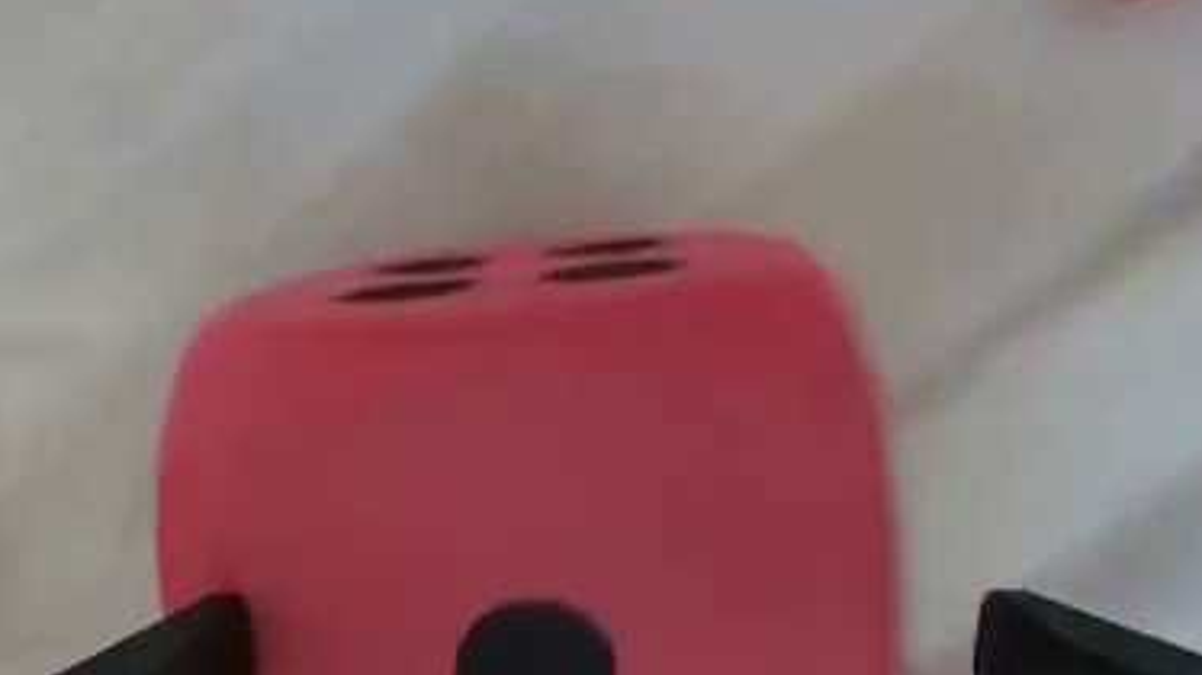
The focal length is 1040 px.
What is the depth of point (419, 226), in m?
0.17
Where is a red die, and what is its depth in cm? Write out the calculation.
Position in the image: (531, 647)
Opposite edges: (260, 637), (890, 581)
Apparent size = √((890 - 260)² + (637 - 581)²) = 632 px
True size ≈ 6.2 cm
Distance from the camera = focal length · true size / apparent size = 1040 · 6.2 / 632 = 10.2 cm
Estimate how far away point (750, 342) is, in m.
0.10
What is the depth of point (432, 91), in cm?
16.8
